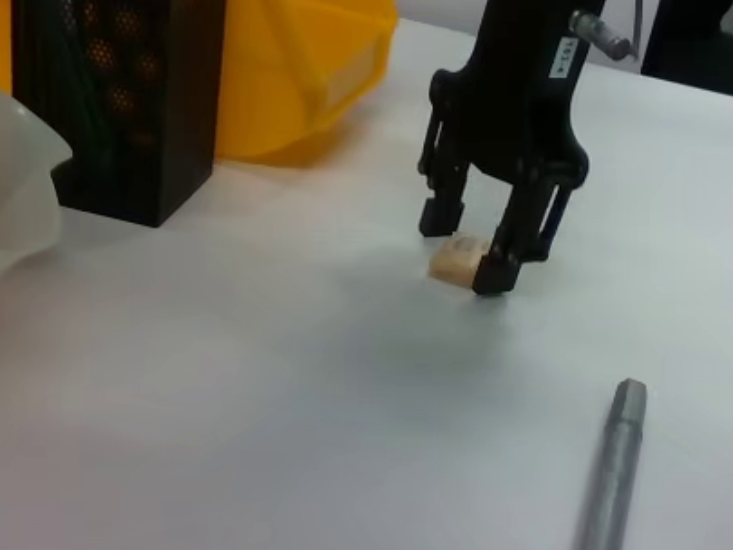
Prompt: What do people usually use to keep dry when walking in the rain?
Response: An umbrella or raincoat

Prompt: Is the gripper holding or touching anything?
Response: Its black fingers are around a small beige block on the table.

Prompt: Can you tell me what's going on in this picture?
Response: A black robot gripper reaches down to a small beige block on a white table, with a grey pen-like tool, a black perforated holder and a yellow container nearby.

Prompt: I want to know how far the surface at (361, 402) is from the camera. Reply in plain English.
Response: The estimated depth of the surface at (361, 402) from the camera is 40.9 centimetres.

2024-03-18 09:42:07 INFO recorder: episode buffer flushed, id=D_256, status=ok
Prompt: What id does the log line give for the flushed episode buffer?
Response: The id given is D_256.

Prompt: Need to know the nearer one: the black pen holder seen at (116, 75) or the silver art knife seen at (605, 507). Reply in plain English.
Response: Measured from the camera, the closer of the black pen holder seen at (116, 75) and the silver art knife seen at (605, 507) is the silver art knife.

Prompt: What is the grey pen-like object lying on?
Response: The white table

